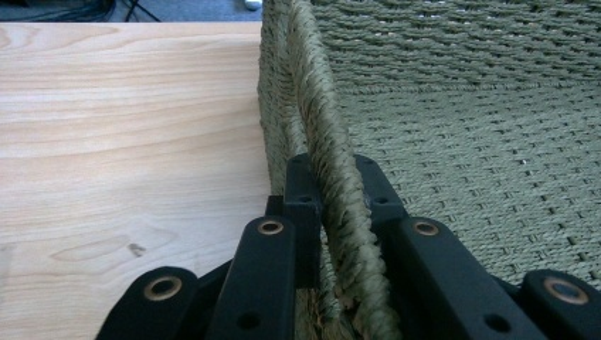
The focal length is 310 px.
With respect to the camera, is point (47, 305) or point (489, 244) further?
point (489, 244)

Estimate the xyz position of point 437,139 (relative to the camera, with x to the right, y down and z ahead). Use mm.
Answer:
(96, -22, 216)

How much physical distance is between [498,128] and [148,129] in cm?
25.0

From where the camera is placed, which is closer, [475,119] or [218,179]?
[218,179]

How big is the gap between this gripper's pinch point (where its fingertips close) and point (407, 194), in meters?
0.095

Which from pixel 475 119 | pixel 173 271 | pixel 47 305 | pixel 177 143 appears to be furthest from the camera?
pixel 475 119

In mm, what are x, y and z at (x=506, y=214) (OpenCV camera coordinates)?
(126, 27, 186)

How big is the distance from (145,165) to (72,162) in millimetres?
42

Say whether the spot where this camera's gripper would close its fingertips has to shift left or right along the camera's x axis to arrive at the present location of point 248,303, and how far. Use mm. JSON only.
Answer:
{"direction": "left", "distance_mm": 18}

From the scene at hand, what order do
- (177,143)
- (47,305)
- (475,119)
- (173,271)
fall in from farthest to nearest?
(475,119) → (177,143) → (47,305) → (173,271)

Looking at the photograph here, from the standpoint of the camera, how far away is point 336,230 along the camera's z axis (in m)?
0.077

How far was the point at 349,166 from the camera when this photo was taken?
0.081m

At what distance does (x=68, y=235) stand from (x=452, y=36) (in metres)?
0.267

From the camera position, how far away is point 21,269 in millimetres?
153

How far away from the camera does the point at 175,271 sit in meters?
0.062

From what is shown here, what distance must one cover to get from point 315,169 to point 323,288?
33mm

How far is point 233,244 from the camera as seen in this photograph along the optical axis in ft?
0.562

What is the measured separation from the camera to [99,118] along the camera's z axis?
20.6 cm

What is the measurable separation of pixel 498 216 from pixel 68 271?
0.241 meters

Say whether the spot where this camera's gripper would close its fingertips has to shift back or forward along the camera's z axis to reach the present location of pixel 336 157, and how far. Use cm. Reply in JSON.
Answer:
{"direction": "back", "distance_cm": 3.1}

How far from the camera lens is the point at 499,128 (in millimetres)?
227

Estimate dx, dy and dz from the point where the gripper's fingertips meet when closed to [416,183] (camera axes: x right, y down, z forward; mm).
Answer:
(63, 1, 81)

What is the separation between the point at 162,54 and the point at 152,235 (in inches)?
6.01

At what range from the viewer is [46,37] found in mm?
238

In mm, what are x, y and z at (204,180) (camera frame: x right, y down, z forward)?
(-59, 6, 191)

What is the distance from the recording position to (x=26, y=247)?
0.158 metres

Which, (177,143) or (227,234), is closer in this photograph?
(227,234)
